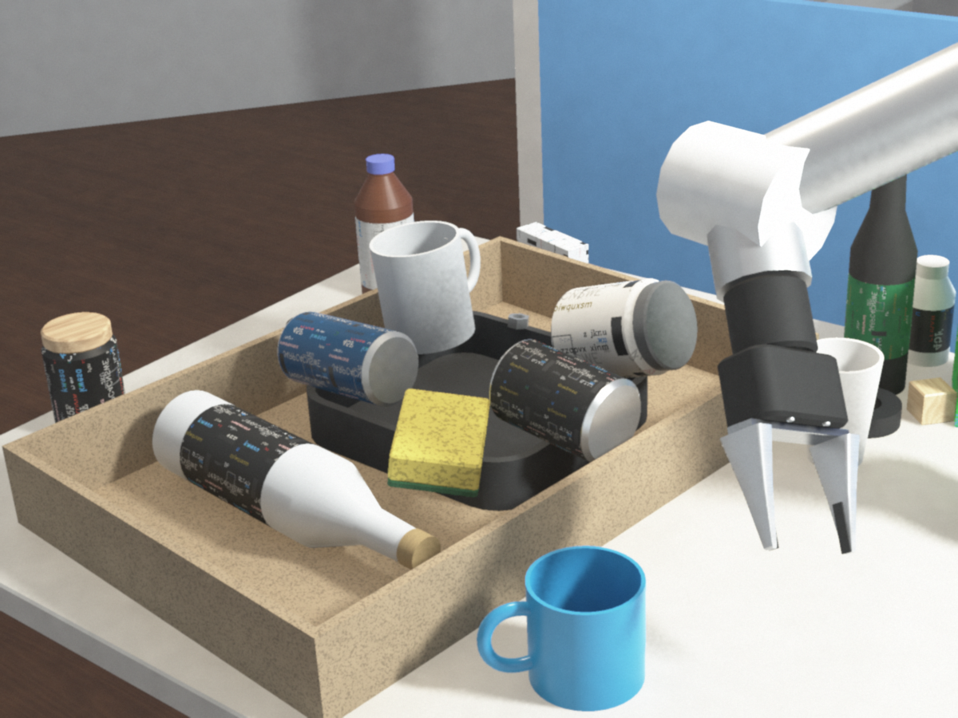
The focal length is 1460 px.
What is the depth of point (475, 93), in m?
4.718
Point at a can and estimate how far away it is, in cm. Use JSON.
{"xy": [348, 358], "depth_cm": 124.7}
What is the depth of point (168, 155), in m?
4.272
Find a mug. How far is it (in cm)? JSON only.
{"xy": [426, 282], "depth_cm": 134.7}
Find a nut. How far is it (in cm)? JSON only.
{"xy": [518, 321], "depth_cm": 141.7}
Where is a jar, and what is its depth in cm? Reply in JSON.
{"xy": [81, 363], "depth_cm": 133.0}
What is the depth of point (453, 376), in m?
1.440
